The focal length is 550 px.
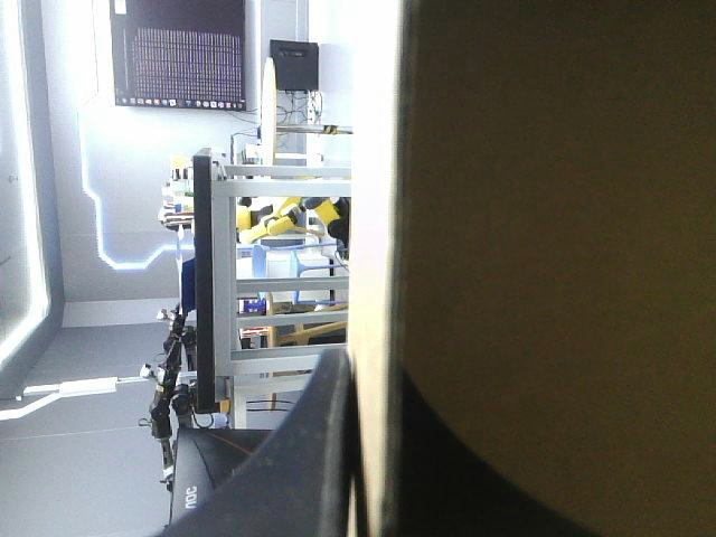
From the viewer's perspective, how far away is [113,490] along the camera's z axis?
4.201m

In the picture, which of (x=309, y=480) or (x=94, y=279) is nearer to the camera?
(x=309, y=480)

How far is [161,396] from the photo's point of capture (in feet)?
6.818

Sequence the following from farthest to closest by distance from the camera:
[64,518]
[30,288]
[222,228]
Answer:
1. [30,288]
2. [64,518]
3. [222,228]

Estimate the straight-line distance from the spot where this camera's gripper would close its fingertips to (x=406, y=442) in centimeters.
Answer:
4.1

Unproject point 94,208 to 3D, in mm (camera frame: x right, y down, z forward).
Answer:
(-2899, -362, 6237)

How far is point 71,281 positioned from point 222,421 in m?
4.968

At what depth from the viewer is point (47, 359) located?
5835mm

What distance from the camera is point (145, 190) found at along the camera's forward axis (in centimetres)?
636.7

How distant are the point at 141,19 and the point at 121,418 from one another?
4.089 meters

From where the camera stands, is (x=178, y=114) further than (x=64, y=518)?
Yes

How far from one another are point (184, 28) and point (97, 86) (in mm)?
1117

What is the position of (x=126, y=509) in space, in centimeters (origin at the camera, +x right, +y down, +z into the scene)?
(-162.9, 193.3, 401.9)

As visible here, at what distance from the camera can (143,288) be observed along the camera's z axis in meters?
6.606

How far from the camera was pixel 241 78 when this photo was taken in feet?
21.085

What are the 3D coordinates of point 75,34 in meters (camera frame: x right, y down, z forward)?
(-2.873, -2.139, 5.777)

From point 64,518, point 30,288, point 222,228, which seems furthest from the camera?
point 30,288

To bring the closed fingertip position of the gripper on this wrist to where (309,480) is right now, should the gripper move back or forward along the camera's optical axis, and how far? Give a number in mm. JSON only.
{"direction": "back", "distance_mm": 50}

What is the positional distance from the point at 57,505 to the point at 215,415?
2.777 metres

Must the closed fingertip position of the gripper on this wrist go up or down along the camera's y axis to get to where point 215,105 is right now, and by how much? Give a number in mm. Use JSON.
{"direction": "up", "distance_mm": 1583}

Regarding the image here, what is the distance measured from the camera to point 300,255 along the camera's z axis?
540.1cm

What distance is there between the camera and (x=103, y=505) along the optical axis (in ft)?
13.352

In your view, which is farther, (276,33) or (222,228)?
(276,33)

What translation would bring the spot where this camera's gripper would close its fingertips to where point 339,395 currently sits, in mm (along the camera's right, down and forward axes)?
(-4, -5, -24)

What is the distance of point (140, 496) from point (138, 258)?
3.053 meters

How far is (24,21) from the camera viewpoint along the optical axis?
5391mm

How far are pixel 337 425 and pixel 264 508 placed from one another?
0.081 ft
